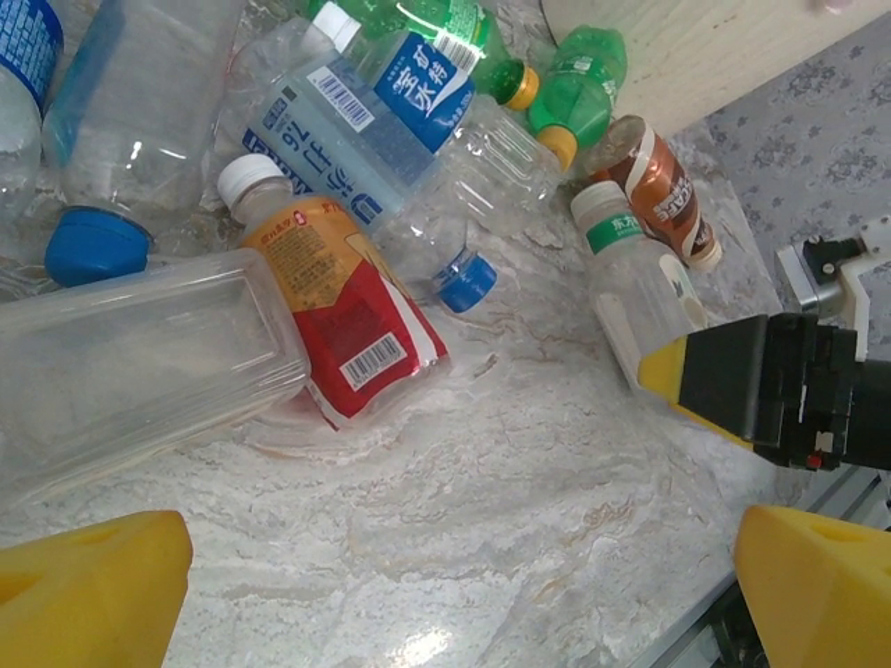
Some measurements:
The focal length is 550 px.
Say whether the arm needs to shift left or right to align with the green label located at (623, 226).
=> From the hand's current position, the green label located at (623, 226) is to the right.
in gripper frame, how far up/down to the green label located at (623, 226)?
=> The up/down offset of the green label located at (623, 226) from the tool axis, in gripper coordinates, is 3.1 cm down.
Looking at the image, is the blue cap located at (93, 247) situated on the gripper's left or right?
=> From the hand's current position, the blue cap located at (93, 247) is to the left.
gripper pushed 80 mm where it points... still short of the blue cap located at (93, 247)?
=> Yes
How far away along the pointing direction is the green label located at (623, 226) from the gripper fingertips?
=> Depth-wise, along the approach, the green label located at (623, 226) lies in front of the fingers by 33.7 cm.
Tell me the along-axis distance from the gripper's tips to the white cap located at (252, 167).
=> Looking down the gripper's axis, the fingertips are behind the white cap located at (252, 167) by 18.5 cm.
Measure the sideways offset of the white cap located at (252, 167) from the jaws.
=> The horizontal offset in the image from the tool tip to the white cap located at (252, 167) is 9.4 cm to the left.
